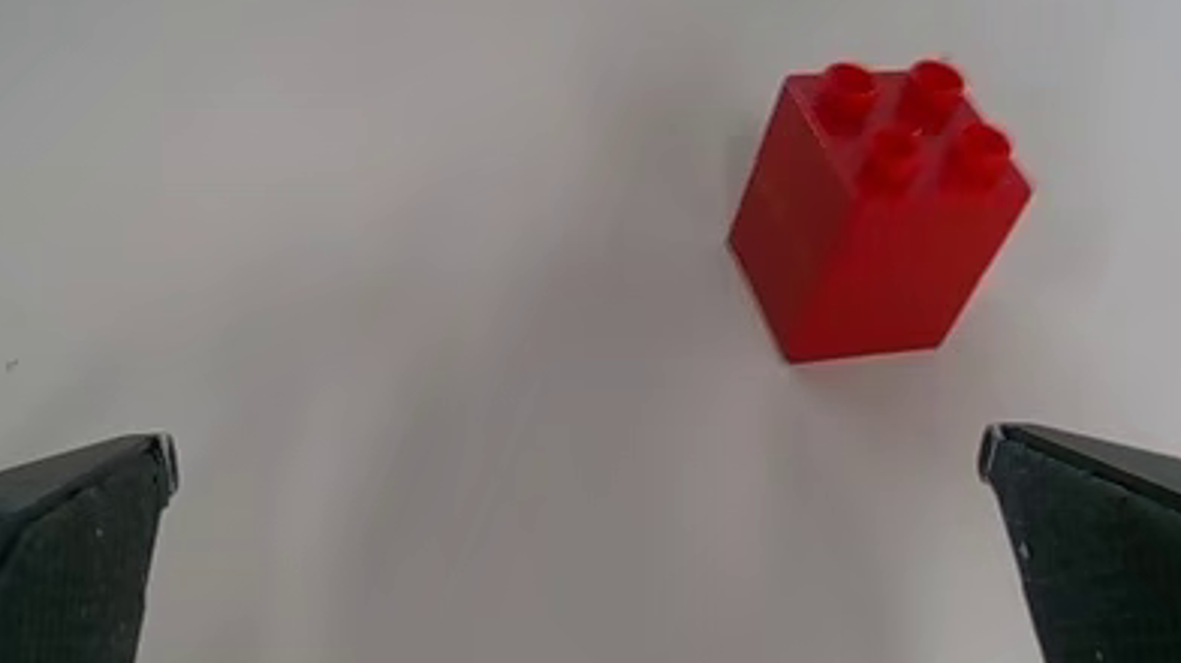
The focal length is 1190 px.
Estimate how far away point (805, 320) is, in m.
0.202
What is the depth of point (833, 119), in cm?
19.3
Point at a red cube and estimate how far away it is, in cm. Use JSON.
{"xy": [887, 194], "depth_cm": 18.4}
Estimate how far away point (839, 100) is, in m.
0.191
